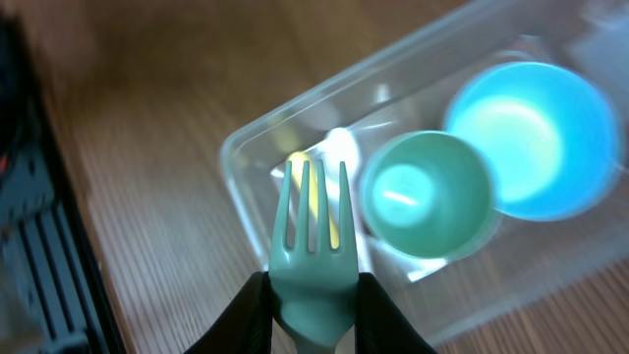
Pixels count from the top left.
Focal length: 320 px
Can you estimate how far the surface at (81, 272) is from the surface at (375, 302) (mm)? 362 mm
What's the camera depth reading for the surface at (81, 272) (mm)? 323 mm
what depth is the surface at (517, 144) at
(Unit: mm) 281 mm
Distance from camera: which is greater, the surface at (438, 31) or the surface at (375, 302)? The surface at (438, 31)
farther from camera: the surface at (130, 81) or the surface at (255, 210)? The surface at (130, 81)
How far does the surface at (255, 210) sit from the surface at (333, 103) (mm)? 105 mm
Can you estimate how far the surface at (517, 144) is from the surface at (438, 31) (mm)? 130 mm
